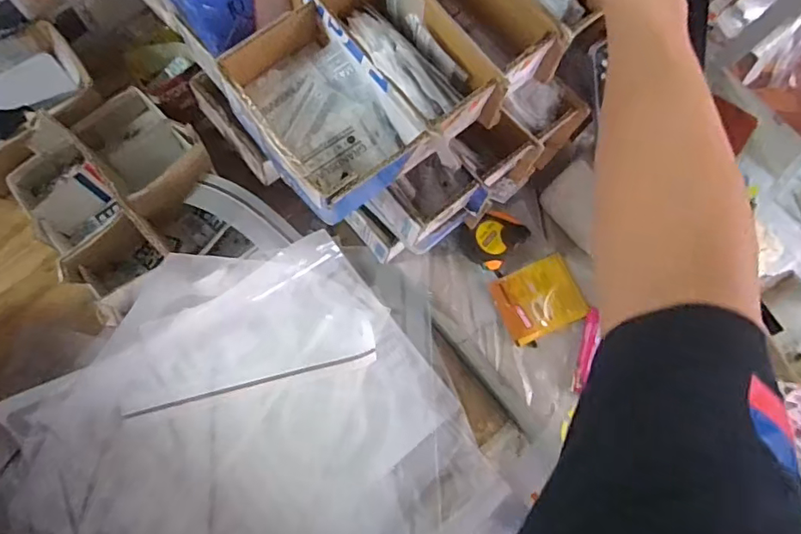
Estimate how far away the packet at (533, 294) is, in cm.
68.2
